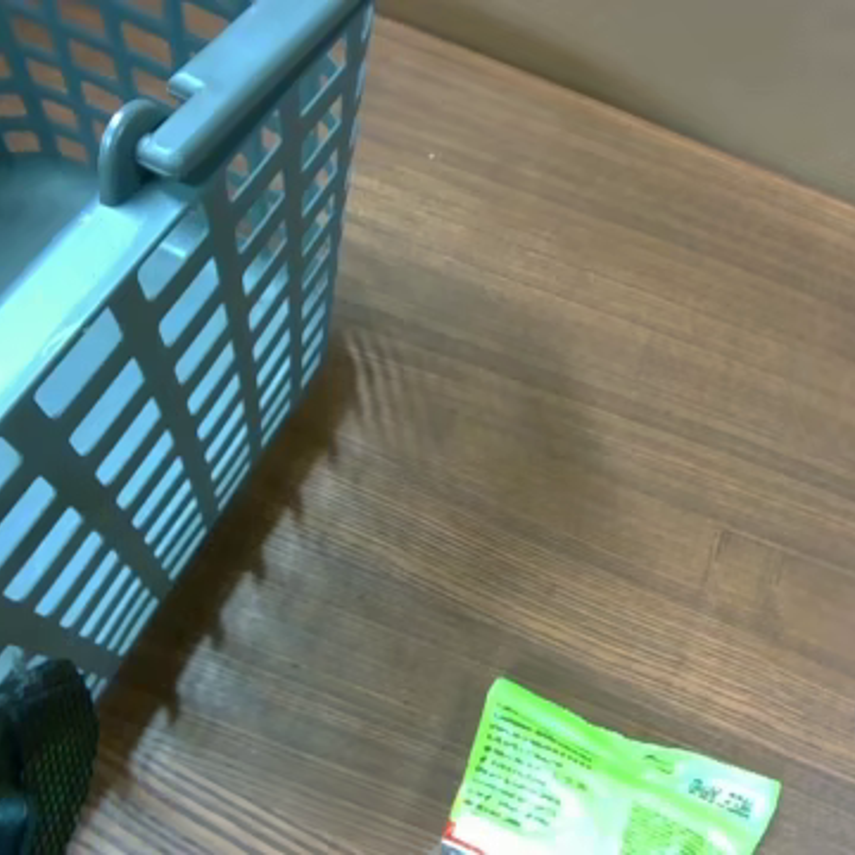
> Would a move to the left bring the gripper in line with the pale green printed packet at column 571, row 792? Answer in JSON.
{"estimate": false}
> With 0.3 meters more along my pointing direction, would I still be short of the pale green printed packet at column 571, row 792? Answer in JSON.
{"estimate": false}
